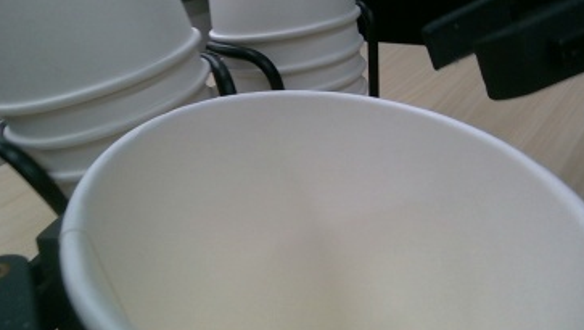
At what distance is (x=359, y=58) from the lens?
0.661 ft

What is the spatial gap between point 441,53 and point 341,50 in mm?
50

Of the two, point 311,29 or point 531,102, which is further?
point 531,102

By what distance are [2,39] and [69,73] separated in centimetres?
2.1

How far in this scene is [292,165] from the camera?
0.331ft

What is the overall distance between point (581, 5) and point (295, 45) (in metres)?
0.108

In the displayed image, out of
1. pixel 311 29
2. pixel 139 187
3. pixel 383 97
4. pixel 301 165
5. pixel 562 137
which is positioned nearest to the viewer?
pixel 139 187

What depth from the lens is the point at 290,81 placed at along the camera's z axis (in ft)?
0.590

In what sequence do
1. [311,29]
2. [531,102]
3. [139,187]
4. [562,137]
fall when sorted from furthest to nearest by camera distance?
[531,102] > [562,137] > [311,29] > [139,187]

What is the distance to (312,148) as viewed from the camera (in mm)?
100

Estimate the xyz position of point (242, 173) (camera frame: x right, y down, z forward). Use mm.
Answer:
(-14, 2, 97)

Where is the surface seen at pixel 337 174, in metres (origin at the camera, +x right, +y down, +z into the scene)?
(0.013, 0.003, 0.101)

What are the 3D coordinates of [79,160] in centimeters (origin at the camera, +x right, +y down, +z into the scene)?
(-7.6, -0.2, 12.1)

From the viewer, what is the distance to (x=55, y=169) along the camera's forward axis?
0.404 ft

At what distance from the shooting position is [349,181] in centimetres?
10.1

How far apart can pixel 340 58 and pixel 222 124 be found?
11.1cm

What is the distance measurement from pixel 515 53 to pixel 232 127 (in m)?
0.095

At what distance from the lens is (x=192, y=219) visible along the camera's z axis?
8.8cm

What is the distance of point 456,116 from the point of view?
0.335 m

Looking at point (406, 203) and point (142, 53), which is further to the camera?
point (142, 53)

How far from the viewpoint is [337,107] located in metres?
0.097

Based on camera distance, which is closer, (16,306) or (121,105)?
(16,306)
